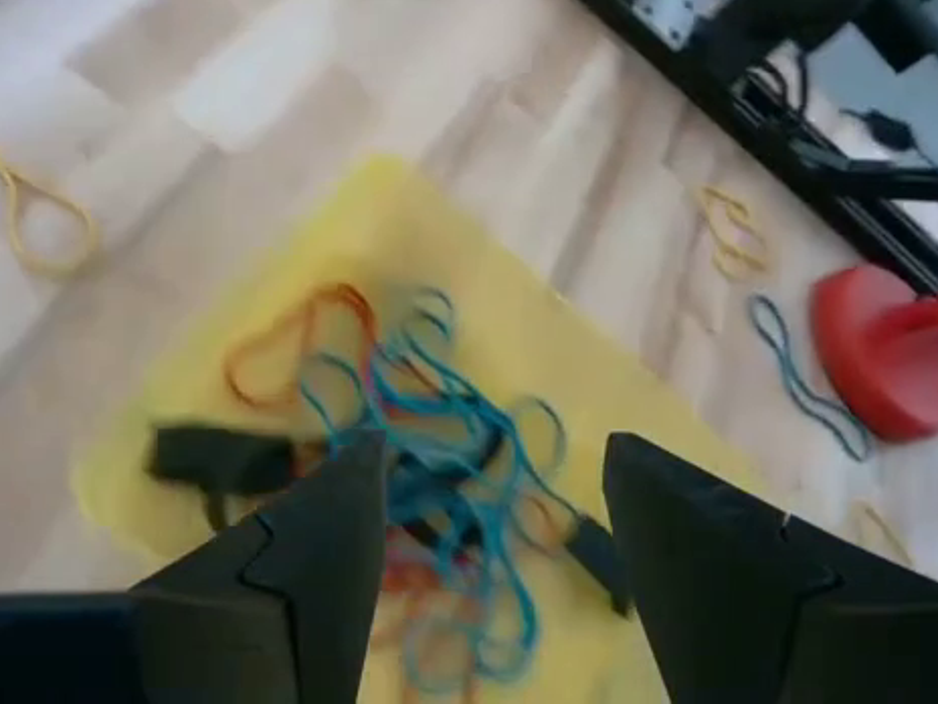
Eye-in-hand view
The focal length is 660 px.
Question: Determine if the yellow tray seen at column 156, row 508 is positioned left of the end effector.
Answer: Yes.

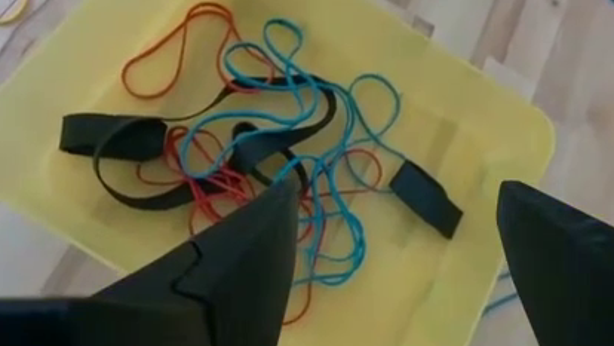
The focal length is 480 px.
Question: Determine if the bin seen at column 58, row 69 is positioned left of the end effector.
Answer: Yes.

